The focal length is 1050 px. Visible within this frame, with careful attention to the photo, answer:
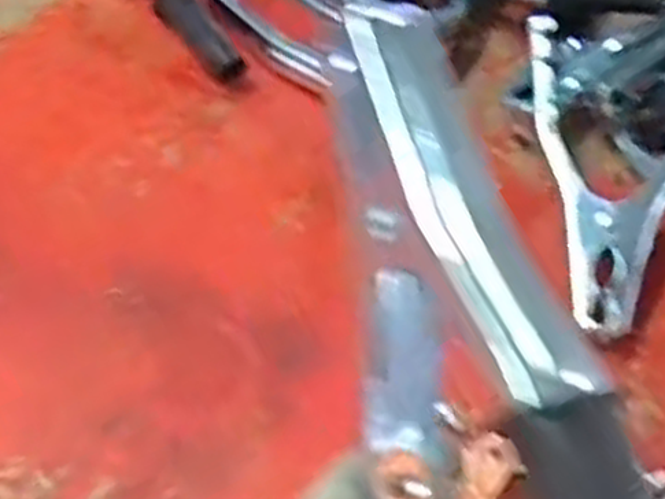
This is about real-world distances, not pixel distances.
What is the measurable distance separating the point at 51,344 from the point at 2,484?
56 millimetres

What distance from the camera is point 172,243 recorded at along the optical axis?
42.4 cm

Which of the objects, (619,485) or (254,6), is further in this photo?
(254,6)

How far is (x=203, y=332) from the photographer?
40.0cm

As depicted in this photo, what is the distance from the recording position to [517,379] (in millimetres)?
172

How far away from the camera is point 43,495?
0.367 metres

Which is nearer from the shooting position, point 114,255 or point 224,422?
point 224,422

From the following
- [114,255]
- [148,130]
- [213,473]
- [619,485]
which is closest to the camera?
[619,485]

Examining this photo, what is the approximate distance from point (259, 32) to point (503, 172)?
0.132 metres

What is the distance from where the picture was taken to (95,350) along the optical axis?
1.306 ft

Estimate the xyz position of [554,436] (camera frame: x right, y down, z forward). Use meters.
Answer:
(0.036, 0.030, 0.171)

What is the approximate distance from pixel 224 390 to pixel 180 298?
4.4 cm

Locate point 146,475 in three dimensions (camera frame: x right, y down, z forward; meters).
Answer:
(-0.065, 0.079, 0.371)

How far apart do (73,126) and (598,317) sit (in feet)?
0.787

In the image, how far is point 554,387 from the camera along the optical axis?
174 mm

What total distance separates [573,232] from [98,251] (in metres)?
0.189

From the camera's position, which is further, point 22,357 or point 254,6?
point 254,6

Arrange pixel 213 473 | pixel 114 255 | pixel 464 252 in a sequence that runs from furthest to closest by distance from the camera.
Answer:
pixel 114 255, pixel 213 473, pixel 464 252

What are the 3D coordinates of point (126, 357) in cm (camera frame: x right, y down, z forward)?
(-7.7, 4.0, 39.6)

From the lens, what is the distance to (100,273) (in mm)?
416

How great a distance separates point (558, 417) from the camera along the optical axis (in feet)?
0.564

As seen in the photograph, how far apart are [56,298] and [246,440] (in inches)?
3.83

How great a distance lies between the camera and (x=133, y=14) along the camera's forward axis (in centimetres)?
50.9
